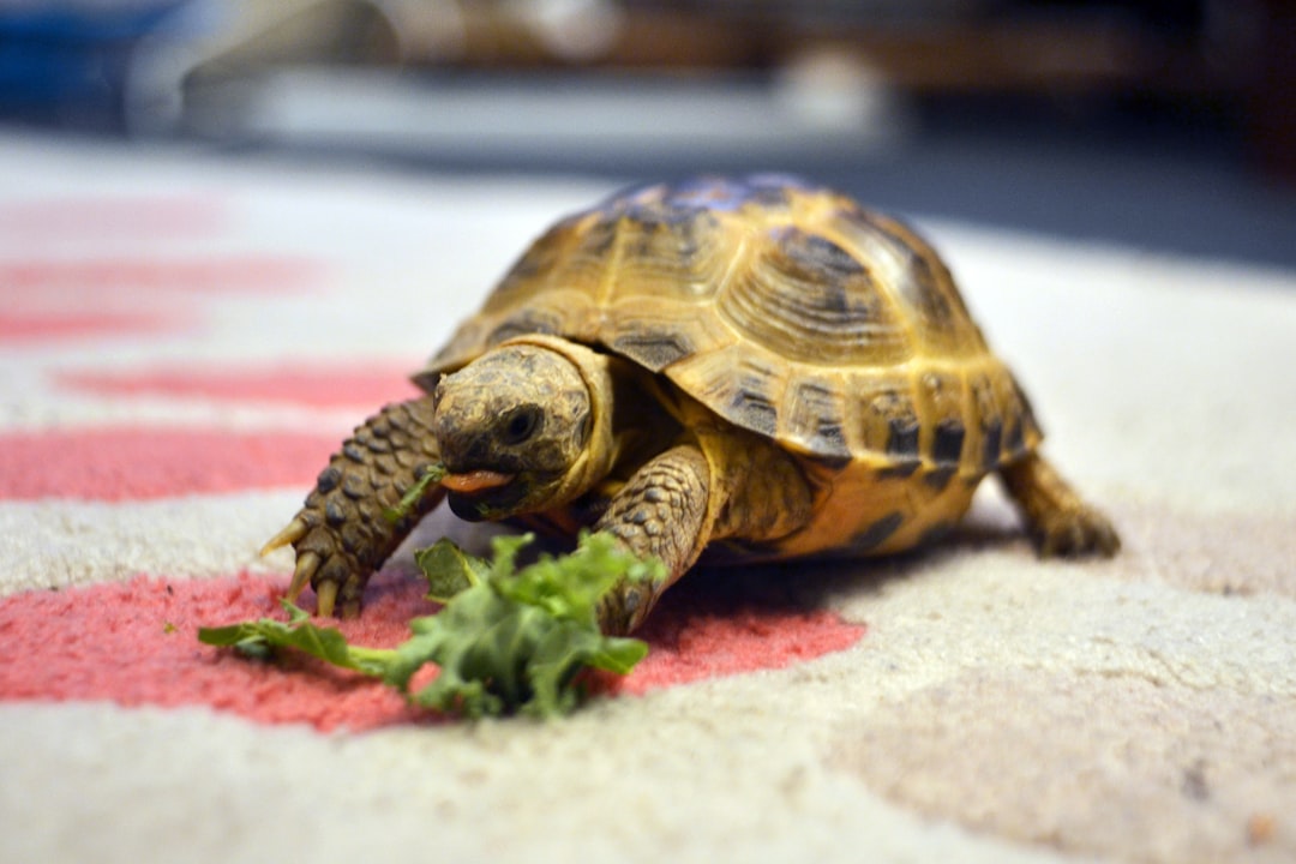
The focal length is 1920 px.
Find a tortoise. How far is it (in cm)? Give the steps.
Pixel: (700, 395)
Opposite edges: (330, 460), (1005, 370)
Span in the image = sqrt((1005 - 330)**2 + (460 - 370)**2) = 681 px
True span ~ 14.4 cm
Depth = focal length * true span / span in the image = 1920 * 14.4 / 681 = 40.6 cm
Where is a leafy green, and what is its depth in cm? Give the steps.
Pixel: (486, 631)
Opposite edges: (203, 639), (661, 576)
Span in the image = sqrt((661 - 203)**2 + (639 - 576)**2) = 462 px
True span ~ 8.3 cm
Depth = focal length * true span / span in the image = 1920 * 8.3 / 462 = 34.5 cm
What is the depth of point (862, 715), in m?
0.35
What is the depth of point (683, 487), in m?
0.38
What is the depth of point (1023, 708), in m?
0.36
